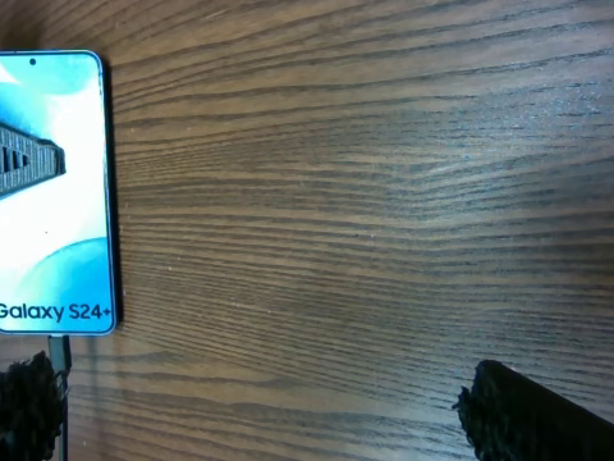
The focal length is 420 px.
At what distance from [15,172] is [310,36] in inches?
6.77

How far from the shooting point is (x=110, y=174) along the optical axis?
0.224m

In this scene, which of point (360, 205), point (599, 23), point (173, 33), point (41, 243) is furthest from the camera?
point (41, 243)

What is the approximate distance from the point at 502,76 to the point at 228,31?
111mm

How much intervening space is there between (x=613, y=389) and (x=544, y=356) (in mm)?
19

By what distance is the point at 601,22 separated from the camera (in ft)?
0.394

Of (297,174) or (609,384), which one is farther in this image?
(297,174)

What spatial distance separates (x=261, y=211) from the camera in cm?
18.2

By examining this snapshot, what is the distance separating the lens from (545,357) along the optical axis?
0.138 metres

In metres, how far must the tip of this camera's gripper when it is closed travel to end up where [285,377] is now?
0.099

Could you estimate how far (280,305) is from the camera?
0.184 metres

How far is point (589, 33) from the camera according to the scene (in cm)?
12.2

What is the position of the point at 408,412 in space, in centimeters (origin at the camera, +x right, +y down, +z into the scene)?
(3.8, 7.0, 16.2)

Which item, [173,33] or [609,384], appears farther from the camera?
[173,33]

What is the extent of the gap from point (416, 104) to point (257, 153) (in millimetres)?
68

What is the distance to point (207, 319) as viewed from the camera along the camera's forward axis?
0.676 ft

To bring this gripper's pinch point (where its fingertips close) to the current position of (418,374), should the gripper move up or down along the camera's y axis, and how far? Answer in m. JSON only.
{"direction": "down", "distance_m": 0.019}

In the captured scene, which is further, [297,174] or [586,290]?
[297,174]

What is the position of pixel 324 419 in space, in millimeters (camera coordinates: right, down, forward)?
(7, 82, 181)

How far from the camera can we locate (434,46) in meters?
0.140

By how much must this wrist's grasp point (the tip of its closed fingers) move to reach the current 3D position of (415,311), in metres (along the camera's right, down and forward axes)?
(0.047, -0.005, 0.061)

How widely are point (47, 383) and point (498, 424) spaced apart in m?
0.094

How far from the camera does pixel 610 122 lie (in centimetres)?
12.2

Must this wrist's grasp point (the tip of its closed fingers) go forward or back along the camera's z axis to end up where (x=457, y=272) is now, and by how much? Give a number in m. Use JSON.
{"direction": "forward", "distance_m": 0.052}

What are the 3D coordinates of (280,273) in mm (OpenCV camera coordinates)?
(-12, 19, 182)

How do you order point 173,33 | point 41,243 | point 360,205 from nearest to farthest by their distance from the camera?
1. point 360,205
2. point 173,33
3. point 41,243

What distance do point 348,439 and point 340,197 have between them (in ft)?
0.333
